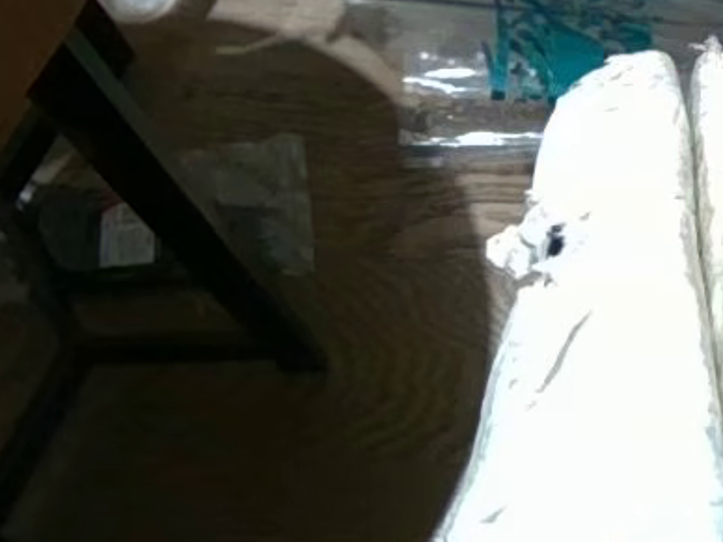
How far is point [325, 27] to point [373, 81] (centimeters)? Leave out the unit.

5.7

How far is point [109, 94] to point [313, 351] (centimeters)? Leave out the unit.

31.5

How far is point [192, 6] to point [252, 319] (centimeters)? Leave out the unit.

30.1

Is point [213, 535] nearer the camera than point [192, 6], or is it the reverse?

point [213, 535]

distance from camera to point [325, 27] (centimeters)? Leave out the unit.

85.0

